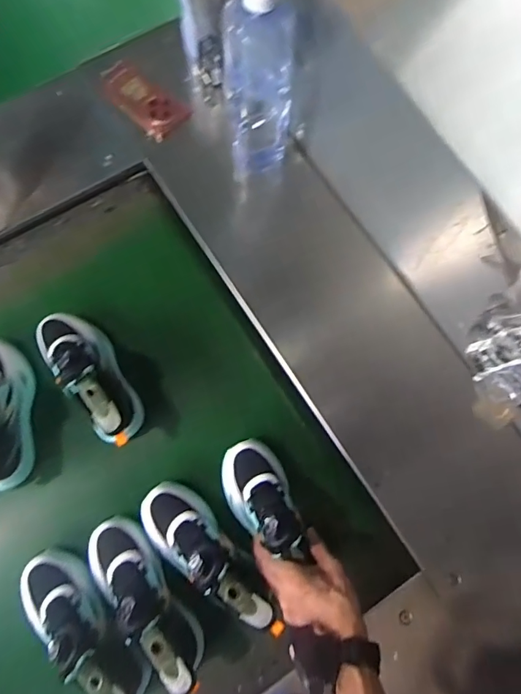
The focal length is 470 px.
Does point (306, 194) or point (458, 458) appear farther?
point (306, 194)

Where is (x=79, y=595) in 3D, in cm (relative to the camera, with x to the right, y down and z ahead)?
(-23.6, 32.4, 60.8)

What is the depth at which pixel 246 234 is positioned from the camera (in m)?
0.84

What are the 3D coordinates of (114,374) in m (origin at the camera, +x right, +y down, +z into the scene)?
(-0.220, 0.041, 0.704)

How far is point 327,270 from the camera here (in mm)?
804

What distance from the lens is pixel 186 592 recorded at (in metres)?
0.66

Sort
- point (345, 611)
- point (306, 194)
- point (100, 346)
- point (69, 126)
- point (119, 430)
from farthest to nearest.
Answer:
point (69, 126) > point (306, 194) > point (100, 346) > point (119, 430) > point (345, 611)

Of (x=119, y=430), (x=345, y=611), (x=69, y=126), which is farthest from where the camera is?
(x=69, y=126)

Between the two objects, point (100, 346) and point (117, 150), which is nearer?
point (100, 346)

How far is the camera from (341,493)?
28.14 inches

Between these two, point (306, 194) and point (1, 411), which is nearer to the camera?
point (1, 411)

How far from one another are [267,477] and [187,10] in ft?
2.40

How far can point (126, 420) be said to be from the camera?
2.183ft

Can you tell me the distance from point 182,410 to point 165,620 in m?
0.28

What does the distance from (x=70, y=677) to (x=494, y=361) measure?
22.50 inches

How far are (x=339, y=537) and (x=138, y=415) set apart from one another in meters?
0.36

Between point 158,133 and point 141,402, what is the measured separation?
46.6 cm

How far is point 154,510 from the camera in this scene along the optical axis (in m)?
0.65

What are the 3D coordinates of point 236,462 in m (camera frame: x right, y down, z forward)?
(-0.034, 0.165, 0.664)

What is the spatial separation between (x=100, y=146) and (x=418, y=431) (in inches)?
36.49

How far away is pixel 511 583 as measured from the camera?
71.8 centimetres

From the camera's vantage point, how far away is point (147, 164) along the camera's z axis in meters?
0.79

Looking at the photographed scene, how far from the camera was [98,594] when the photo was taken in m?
0.62
